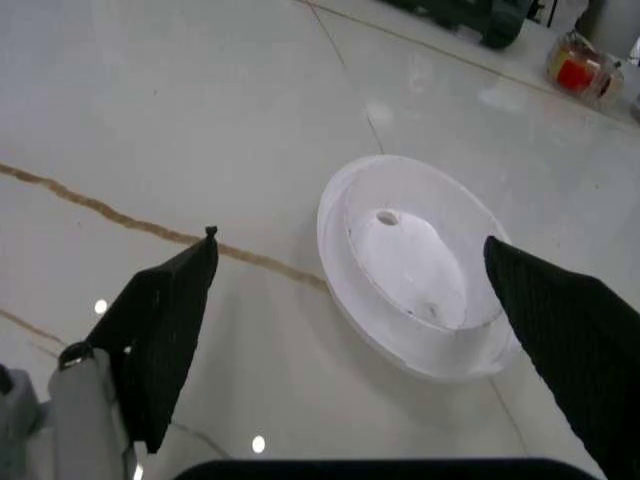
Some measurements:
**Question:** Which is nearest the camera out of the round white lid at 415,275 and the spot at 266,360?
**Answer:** Looks like the spot at 266,360.

